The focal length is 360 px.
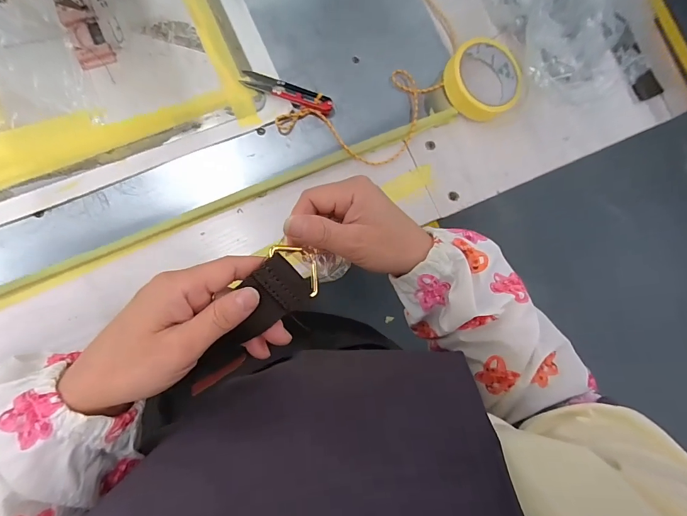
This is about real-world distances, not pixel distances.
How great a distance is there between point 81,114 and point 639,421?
0.562m

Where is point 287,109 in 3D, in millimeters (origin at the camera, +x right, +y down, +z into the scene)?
(-64, -168, 410)

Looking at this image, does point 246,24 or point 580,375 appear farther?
point 246,24

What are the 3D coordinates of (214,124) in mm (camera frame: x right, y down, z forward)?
(-143, -148, 402)

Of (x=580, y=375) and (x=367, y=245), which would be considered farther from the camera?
(x=580, y=375)

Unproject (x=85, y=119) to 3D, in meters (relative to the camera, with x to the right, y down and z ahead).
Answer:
(-0.272, -0.146, 0.381)

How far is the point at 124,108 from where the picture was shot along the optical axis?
0.388 m

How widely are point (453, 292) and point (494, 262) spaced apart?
0.050 metres

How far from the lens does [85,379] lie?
7.58 inches

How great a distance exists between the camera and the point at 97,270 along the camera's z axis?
0.370 metres

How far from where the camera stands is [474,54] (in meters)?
0.450

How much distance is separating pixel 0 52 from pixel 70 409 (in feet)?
1.328

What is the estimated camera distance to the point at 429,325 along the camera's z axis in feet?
0.946

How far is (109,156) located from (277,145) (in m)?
0.174

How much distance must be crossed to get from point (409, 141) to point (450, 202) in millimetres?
89

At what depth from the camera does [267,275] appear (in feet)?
0.742

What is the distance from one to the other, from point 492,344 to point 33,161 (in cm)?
46.8

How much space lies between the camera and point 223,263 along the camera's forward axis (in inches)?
8.62

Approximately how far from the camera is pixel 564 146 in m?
0.467

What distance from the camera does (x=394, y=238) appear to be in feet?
0.827

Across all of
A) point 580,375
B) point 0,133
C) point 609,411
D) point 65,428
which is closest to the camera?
point 65,428

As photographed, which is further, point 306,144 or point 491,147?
point 491,147

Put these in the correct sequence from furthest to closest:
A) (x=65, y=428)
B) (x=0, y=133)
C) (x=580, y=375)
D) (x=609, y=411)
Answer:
(x=0, y=133) → (x=580, y=375) → (x=609, y=411) → (x=65, y=428)
